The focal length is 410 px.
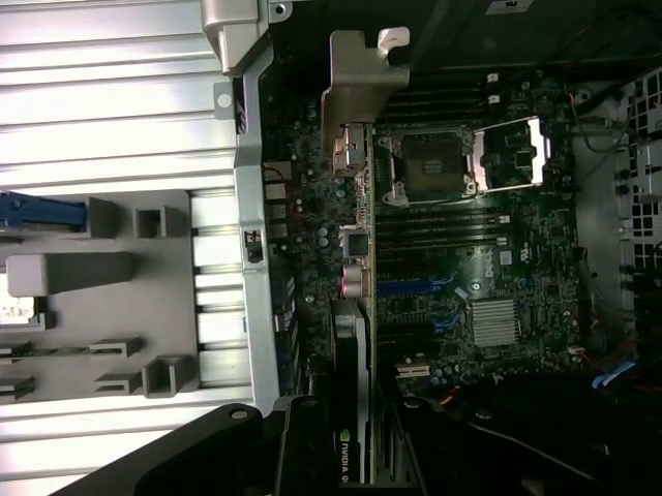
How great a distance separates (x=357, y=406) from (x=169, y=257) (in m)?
0.332

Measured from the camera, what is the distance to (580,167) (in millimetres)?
406

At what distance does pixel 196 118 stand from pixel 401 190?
0.221 m

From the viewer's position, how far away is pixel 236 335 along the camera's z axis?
421 millimetres

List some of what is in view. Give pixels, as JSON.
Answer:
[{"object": "gpu", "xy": [357, 309]}]

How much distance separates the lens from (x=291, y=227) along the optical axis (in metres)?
0.396

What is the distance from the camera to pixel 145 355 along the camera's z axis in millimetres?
416

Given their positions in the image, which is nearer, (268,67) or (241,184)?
(241,184)

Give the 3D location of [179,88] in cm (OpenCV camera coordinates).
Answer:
(-15.4, -16.9, 41.4)

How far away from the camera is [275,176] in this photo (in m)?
0.369

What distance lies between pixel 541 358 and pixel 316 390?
14.21 inches

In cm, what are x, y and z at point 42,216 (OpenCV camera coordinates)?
(-22.6, -2.9, 31.7)

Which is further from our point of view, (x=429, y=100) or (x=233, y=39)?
(x=429, y=100)

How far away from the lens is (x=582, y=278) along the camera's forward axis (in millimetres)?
407

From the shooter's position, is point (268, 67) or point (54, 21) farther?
point (54, 21)

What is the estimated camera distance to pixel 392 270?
0.401 meters

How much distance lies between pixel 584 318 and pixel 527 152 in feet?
0.584

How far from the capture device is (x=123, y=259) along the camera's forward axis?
398 millimetres
